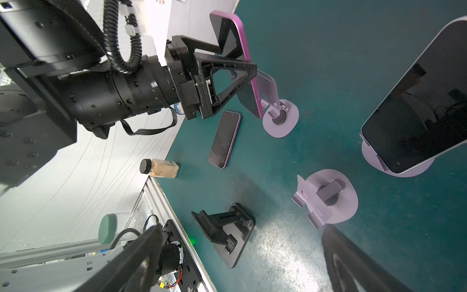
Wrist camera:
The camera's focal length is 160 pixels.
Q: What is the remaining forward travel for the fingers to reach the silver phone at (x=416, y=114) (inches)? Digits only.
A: 3.7
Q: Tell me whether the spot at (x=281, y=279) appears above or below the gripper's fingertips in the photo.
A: below
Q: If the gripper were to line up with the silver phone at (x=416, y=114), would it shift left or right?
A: right
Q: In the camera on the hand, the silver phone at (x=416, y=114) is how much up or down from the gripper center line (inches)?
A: up: 1.5
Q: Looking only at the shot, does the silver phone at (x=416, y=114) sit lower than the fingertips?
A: no
